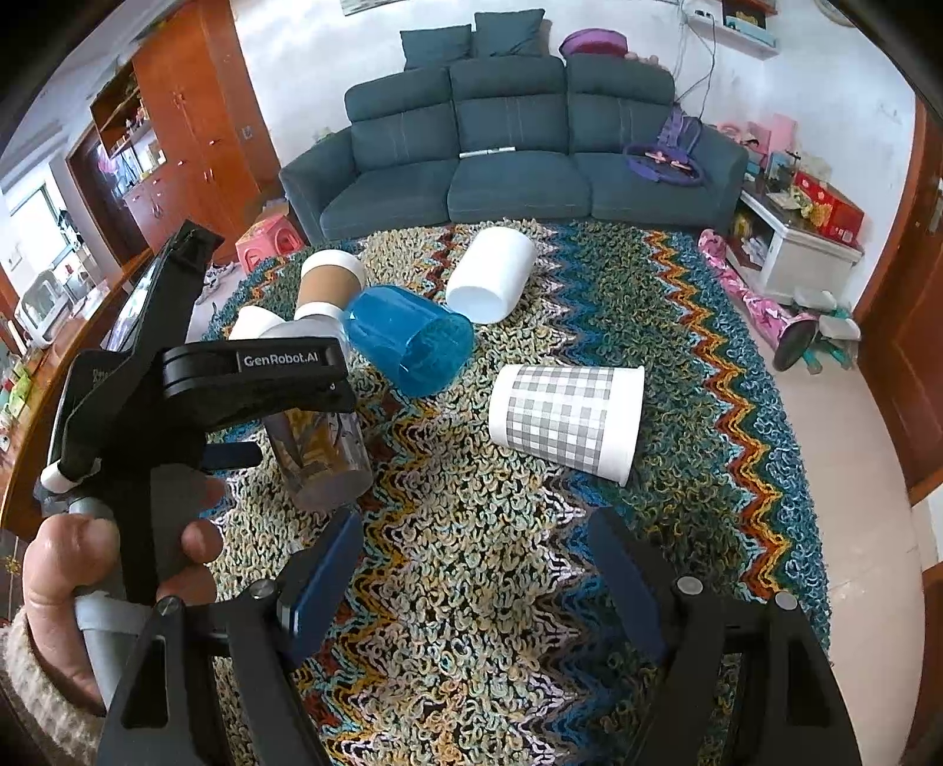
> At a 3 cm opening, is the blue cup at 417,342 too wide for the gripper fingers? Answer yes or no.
Yes.
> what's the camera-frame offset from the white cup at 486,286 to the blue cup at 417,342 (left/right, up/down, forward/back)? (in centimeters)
4.7 left, 5.4 down, 3.9 back
